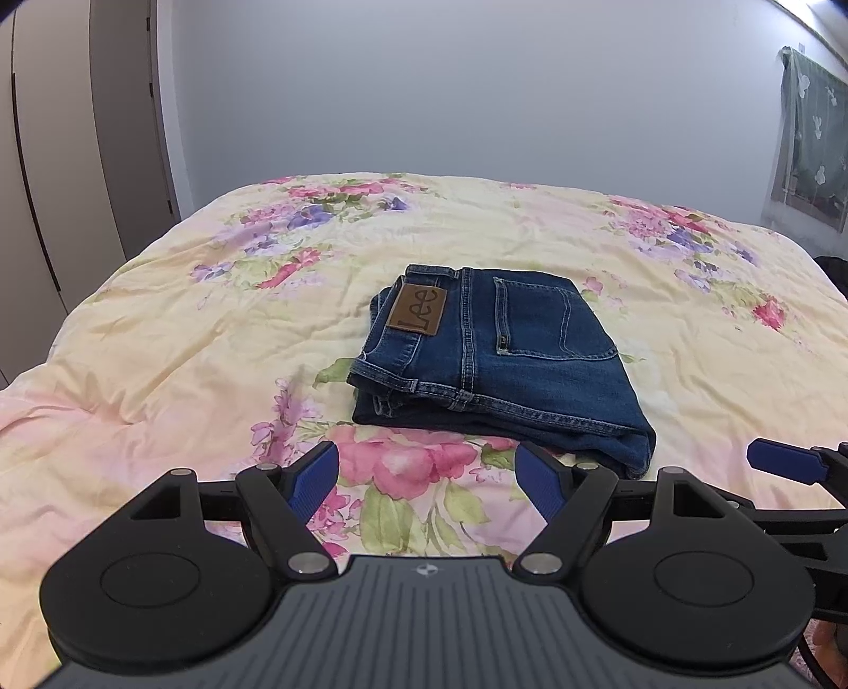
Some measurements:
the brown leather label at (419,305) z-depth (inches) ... 17
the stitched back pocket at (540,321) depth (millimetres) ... 418
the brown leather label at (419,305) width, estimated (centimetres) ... 5
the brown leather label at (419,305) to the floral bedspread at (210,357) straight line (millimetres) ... 235
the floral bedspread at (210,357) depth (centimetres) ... 38
